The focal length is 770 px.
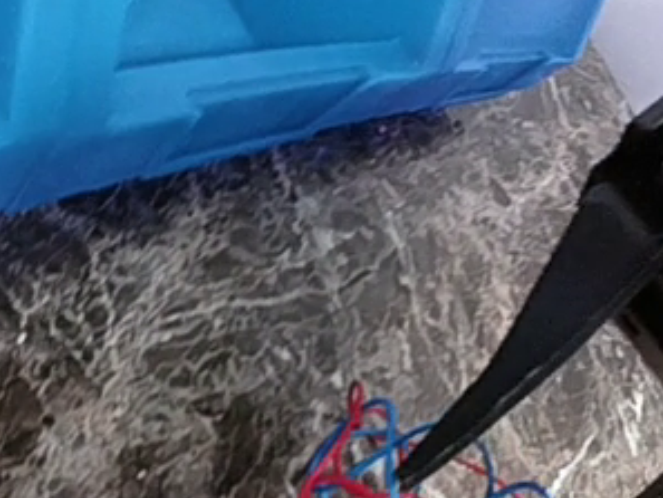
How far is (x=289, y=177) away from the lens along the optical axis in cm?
27.2

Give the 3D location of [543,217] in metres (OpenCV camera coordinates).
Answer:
(0.110, -0.018, 0.391)

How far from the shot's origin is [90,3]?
132 millimetres

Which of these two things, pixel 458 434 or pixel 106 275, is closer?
pixel 458 434

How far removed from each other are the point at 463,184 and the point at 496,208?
0.024 m

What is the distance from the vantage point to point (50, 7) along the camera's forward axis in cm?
12.4

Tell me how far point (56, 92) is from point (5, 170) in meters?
0.020

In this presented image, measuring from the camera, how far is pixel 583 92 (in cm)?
52.4

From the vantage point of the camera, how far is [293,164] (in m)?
0.277

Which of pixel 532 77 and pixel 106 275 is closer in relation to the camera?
pixel 106 275

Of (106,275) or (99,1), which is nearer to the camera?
(99,1)

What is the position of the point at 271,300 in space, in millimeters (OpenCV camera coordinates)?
(-19, 16, 240)

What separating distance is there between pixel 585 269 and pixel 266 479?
0.109 meters

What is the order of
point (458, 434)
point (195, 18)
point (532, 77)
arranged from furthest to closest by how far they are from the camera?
point (532, 77), point (195, 18), point (458, 434)

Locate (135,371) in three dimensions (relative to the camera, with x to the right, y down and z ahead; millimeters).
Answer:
(-52, 32, 197)

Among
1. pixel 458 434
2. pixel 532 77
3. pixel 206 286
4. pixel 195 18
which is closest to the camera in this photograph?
pixel 458 434

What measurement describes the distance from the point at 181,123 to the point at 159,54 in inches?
3.54

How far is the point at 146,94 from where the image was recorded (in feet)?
0.543

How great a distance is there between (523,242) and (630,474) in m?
0.126

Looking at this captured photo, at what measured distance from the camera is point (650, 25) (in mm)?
641

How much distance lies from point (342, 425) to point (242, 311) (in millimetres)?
47

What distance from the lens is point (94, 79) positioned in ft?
0.472

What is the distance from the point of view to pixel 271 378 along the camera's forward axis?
22.6 cm
